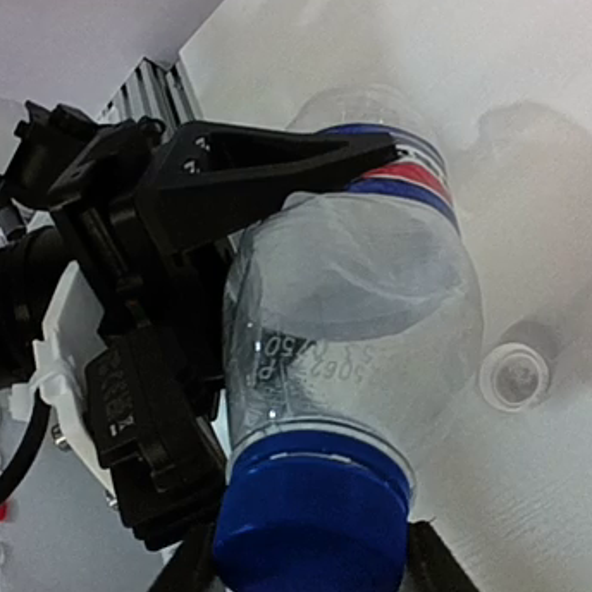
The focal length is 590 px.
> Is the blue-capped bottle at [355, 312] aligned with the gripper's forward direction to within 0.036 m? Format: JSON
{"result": true}
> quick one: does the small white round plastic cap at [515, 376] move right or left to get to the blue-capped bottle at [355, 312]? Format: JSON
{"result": "left"}
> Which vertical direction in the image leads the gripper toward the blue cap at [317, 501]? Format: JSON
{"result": "up"}
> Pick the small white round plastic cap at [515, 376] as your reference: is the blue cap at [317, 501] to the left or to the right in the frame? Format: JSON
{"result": "left"}
